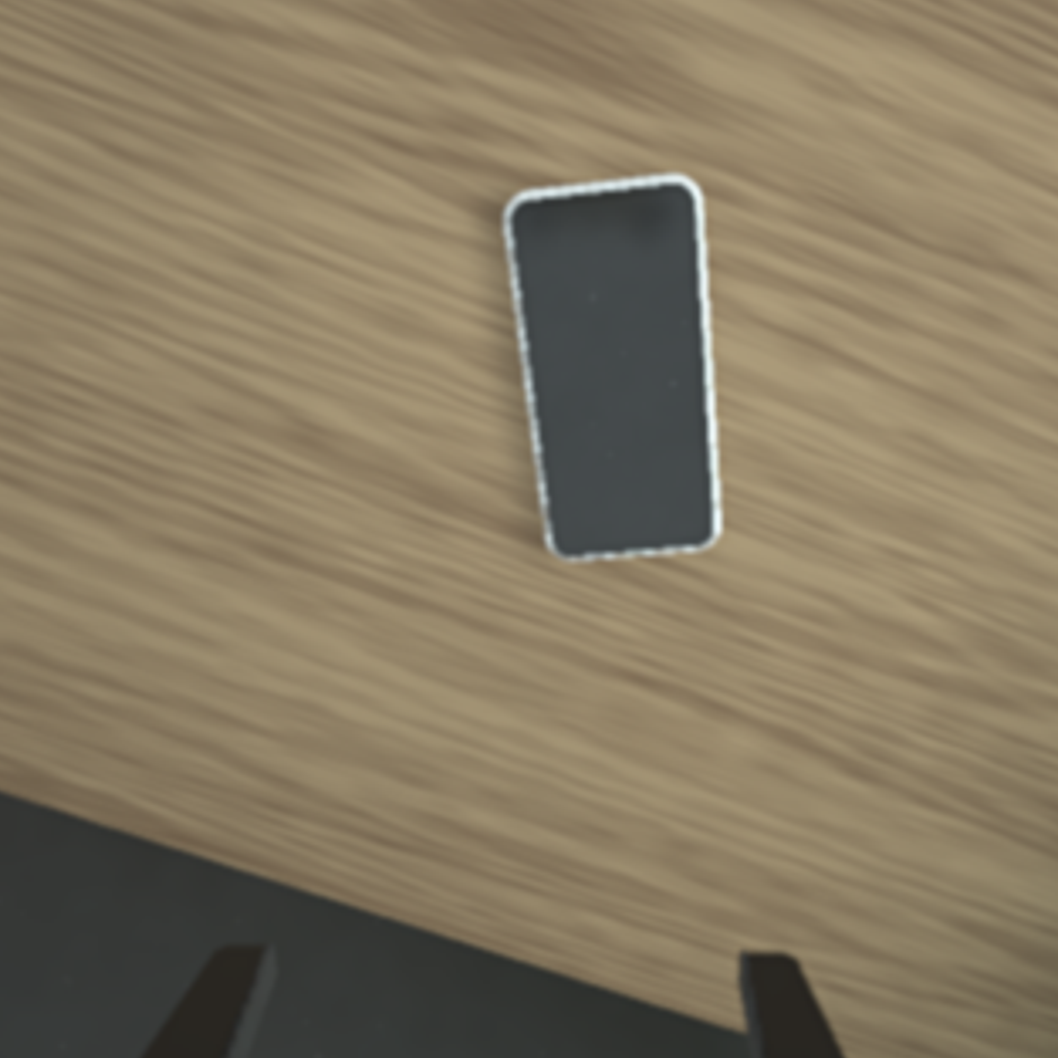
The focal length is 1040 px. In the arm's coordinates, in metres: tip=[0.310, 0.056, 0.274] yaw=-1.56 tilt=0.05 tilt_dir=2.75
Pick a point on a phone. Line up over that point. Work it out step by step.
Phone: pixel (616, 363)
Going straight down, the gripper lands at: (575, 361)
Offset right in the image ~ 0.017 m
Offset up in the image ~ 0.000 m
Image right, in the arm's axes = (cos(yaw), sin(yaw)) = (cos(-1.56), sin(-1.56)) = (0.011, -1.000)
Image up, in the arm's axes = (-sin(yaw), cos(yaw)) = (1.000, 0.011)
Move = offset right * image right + offset up * image up = 0.017 * (0.011, -1.000) + 0.000 * (1.000, 0.011) = (0.000, -0.017) m
Goal = tip + move = (0.310, 0.056) + (0.000, -0.017) = (0.310, 0.039) m
Length of the move = sqrt(0.000**2 + (-0.017)**2) = 0.017 m
Lined up before moving (within 0.02 m)? 0.017 < 0.02, so yes
